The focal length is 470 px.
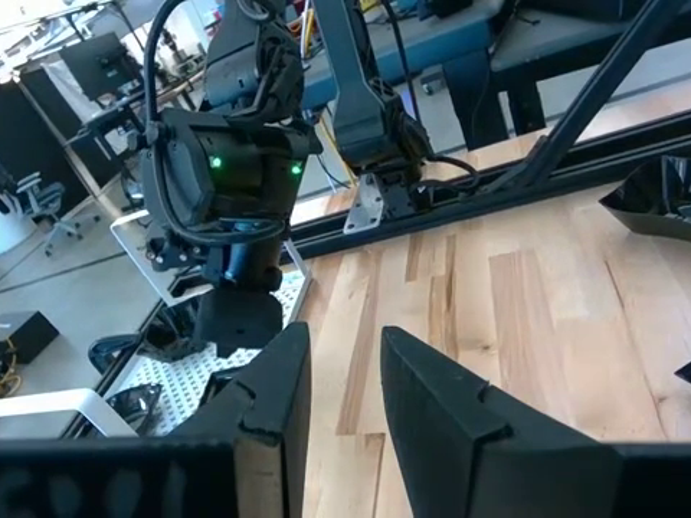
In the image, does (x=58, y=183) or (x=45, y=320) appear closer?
(x=45, y=320)

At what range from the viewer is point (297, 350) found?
8.9 centimetres

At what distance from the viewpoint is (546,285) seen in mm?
420

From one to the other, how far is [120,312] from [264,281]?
2.746 meters

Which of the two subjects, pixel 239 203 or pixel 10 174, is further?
pixel 10 174

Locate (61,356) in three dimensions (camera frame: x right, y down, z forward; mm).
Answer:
(-1683, 576, 2608)

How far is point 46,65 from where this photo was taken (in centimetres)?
414.3

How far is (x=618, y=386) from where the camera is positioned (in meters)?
0.321

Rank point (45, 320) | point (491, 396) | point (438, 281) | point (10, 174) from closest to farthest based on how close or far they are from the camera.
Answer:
point (491, 396) < point (438, 281) < point (45, 320) < point (10, 174)

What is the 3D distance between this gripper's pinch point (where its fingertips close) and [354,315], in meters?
0.382

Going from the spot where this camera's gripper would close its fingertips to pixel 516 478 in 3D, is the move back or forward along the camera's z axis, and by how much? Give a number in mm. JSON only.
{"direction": "back", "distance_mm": 58}

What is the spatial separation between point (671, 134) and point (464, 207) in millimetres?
224

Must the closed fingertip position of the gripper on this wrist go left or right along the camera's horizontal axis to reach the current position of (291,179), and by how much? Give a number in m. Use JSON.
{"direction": "left", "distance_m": 0.042}

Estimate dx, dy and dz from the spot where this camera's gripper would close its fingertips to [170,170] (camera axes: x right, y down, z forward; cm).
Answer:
(-11.5, -7.8, 18.7)

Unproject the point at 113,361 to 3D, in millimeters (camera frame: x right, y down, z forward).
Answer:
(-298, 132, 572)

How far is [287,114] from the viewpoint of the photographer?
1.113ft

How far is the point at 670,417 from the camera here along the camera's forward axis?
0.293m

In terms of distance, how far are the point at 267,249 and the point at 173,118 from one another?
0.121 m

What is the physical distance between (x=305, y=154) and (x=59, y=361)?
2.815 m

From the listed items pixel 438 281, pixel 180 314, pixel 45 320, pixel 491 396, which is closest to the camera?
pixel 491 396

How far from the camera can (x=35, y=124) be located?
13.932 ft

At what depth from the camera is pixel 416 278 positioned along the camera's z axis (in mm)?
499

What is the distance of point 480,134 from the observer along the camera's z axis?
0.872 meters

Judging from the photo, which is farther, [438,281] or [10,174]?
[10,174]

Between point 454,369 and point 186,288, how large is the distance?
663 mm

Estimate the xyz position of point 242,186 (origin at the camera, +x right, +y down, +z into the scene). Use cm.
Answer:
(-7.0, -4.9, 31.1)
